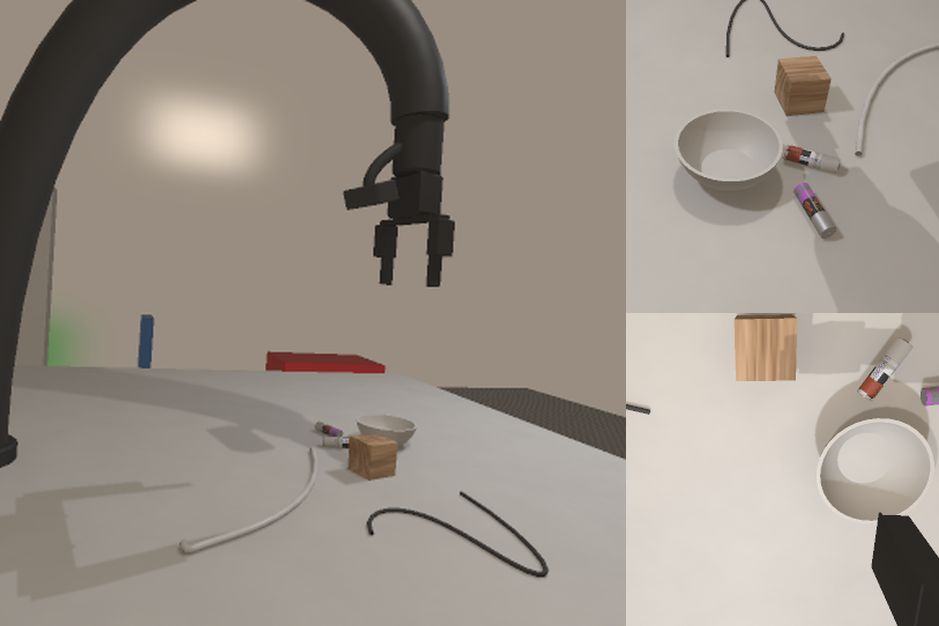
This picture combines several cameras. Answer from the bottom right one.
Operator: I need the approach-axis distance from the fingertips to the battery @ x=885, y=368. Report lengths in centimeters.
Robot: 21.9cm
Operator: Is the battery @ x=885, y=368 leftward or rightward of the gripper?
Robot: Right
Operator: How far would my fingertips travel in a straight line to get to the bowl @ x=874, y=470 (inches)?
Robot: 10.7in
